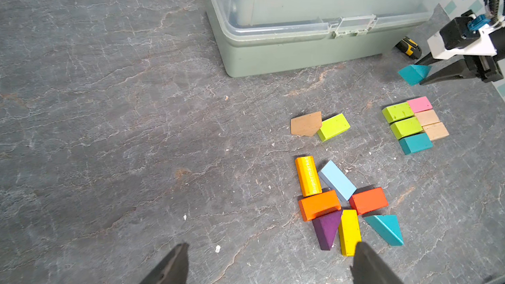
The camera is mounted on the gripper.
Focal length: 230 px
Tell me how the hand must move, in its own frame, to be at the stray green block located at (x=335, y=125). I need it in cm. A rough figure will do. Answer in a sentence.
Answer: The hand-frame displacement from the fingertips to the stray green block located at (x=335, y=125) is 12 centimeters right, 9 centimeters down and 31 centimeters forward.
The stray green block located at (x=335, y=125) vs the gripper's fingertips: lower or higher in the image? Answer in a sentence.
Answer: In the image, the stray green block located at (x=335, y=125) appears higher than the gripper's fingertips.
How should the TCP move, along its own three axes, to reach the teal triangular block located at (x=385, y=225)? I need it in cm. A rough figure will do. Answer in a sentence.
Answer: Move the gripper 17 centimeters right, 18 centimeters down and 18 centimeters forward.
